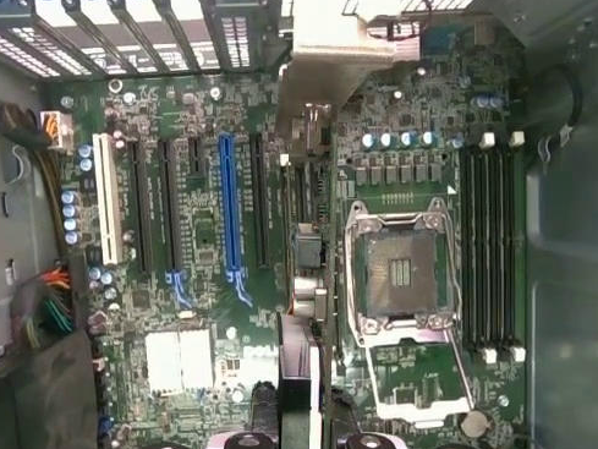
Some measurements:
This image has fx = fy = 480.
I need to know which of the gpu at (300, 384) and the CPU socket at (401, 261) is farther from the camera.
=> The CPU socket
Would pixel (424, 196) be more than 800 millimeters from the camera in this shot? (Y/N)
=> N
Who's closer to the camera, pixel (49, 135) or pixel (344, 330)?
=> Pixel (49, 135)
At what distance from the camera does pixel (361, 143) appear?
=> ~336 millimeters
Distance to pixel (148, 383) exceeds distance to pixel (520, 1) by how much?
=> ~66 millimeters
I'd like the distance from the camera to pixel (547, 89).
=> ~316 millimeters
